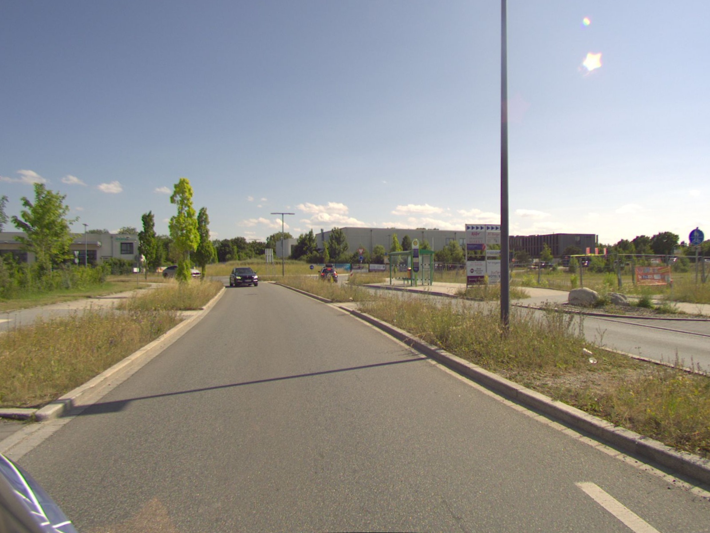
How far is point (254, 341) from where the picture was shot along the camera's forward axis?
921 centimetres

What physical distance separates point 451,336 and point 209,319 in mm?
9510

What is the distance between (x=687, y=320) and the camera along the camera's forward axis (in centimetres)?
1096

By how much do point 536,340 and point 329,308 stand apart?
1077 centimetres

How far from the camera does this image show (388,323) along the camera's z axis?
10296 mm

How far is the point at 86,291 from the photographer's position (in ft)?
99.9

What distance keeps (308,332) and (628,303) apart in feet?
36.0

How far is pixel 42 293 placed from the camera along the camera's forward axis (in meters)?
23.7

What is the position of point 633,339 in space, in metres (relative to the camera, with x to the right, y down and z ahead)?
(5.45, 1.38, 8.40)

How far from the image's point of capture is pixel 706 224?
1586cm

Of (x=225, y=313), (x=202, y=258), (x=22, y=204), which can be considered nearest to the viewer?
(x=225, y=313)

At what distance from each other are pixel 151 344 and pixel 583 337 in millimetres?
7804

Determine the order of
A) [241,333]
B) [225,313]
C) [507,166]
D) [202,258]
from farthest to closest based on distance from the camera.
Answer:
[202,258], [225,313], [241,333], [507,166]

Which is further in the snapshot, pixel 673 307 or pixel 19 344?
pixel 673 307

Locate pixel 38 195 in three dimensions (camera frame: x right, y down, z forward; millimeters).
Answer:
(-19038, -4169, 27683)

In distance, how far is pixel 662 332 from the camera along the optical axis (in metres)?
9.70

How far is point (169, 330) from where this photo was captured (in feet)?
35.1

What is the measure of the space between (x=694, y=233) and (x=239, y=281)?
31.6 m

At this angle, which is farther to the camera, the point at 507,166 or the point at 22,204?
the point at 22,204

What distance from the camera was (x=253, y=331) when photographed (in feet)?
36.0

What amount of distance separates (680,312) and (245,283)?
3218 centimetres

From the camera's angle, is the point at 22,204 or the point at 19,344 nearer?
the point at 19,344

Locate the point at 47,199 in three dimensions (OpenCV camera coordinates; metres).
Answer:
(-18.60, -3.95, 27.80)
